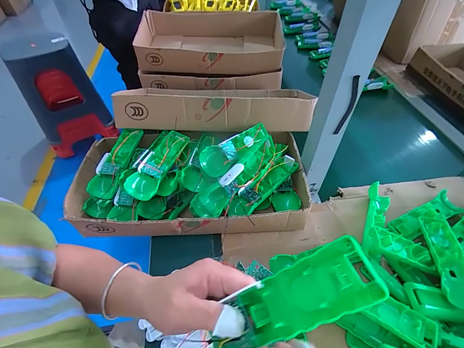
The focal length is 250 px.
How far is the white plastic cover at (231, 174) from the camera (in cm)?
40.1
